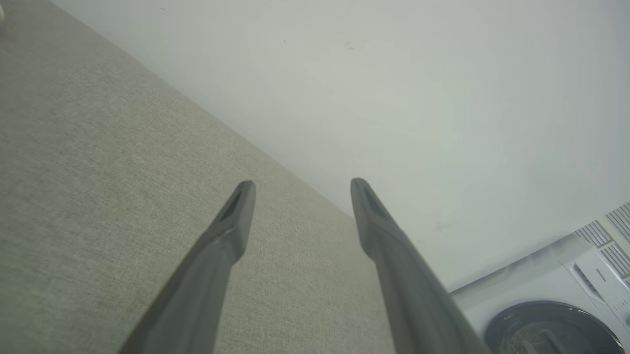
Query: How far is the spot at (220, 64) from the spot at (414, 204)? I need it in cm.
Result: 69.4
Query: How much distance separates the camera from the spot at (220, 64)? I need it in cm.
Result: 51.1
Query: How far is the spot at (298, 128) from me, looking through this camera? I need it in cm.
Result: 60.9
Query: Can you tell how far the spot at (414, 204) is from the camera? I need it in cm.
Result: 79.9
Query: Depth comparison between the spot at (175, 49) and the spot at (537, 211): which is farther?
Result: spot at (537, 211)
Query: I'd like the distance from the camera to the spot at (157, 281). I need it in cm.
Result: 17.8
Query: Find the distance between the spot at (393, 166) and the camera. I need it in cm.
Result: 70.4
